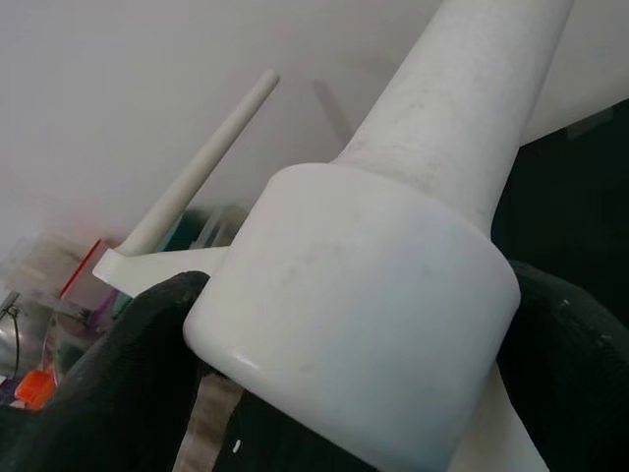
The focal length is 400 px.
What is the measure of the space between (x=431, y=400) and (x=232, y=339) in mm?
31

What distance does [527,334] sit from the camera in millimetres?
74

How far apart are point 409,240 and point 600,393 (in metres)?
0.035

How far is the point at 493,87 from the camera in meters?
0.097

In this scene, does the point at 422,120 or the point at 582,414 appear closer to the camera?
the point at 582,414

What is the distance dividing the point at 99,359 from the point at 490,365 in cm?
6.5

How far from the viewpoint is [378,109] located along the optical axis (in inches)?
3.89

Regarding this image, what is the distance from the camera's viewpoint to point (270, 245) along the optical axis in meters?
0.069

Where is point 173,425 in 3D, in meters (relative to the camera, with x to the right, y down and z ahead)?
(-0.026, 0.032, 0.070)

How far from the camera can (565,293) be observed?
70mm

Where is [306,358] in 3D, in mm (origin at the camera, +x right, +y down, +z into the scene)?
(-3, 17, 59)

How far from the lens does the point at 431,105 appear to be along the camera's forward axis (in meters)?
0.091

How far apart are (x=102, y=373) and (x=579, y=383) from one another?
7.3 centimetres

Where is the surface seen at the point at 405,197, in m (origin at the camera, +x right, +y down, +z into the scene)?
(0.013, -0.007, 0.065)

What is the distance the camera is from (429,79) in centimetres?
9.7

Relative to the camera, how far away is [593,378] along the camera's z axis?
61mm

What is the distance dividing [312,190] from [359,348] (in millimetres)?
28

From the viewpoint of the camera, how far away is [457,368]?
0.063 metres

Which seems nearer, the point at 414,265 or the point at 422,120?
the point at 414,265

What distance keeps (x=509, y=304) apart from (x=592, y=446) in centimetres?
2.3
